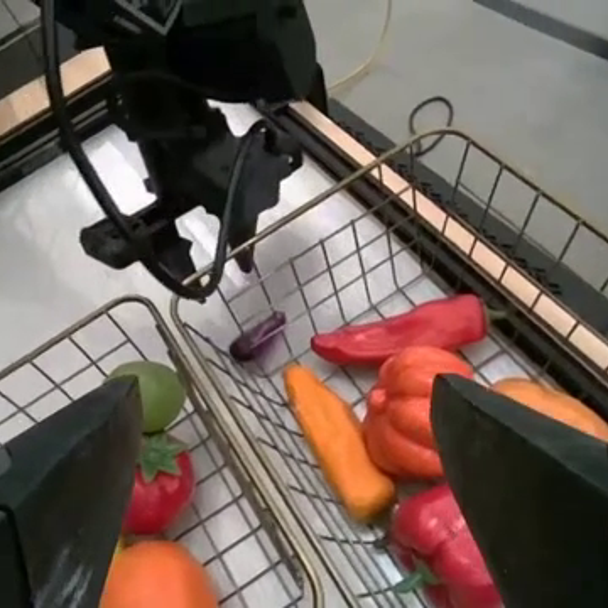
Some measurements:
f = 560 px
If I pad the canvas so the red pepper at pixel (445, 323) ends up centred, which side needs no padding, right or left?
left
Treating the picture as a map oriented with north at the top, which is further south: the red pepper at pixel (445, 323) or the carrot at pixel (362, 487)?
the carrot
